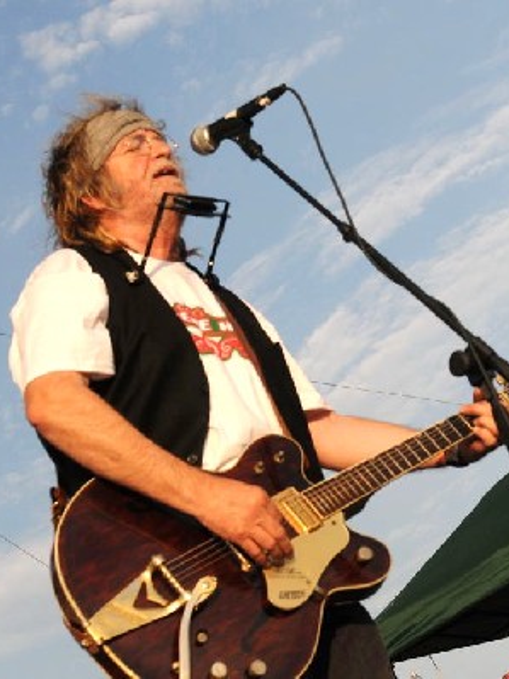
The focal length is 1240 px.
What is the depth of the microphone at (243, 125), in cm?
346.1
